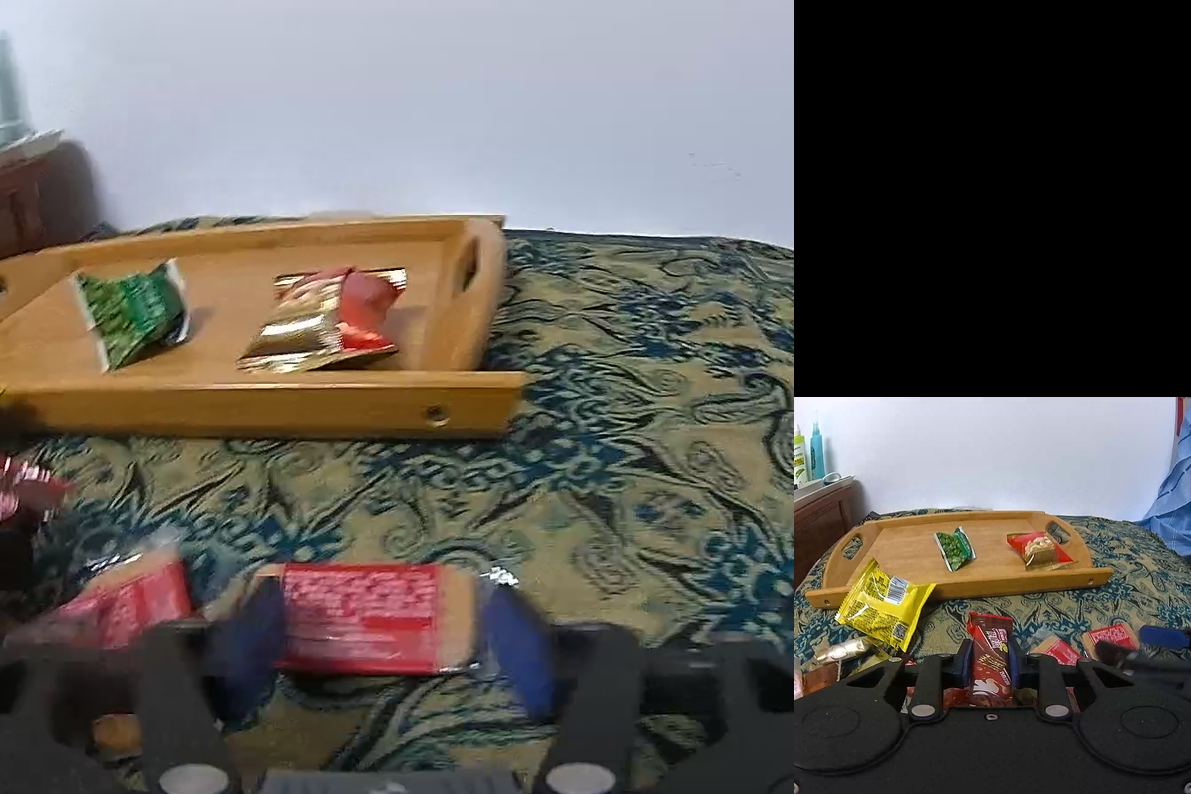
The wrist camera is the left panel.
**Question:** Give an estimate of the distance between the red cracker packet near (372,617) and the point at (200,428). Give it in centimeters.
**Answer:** 12.6 centimeters

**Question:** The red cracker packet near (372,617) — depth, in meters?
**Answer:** 0.159 meters

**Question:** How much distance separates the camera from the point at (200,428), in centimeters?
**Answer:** 25.4 centimeters

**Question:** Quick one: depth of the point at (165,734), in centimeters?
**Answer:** 6.3 centimeters

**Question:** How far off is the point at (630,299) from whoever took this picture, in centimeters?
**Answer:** 37.3 centimeters

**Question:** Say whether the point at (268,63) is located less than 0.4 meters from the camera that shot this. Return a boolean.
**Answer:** false

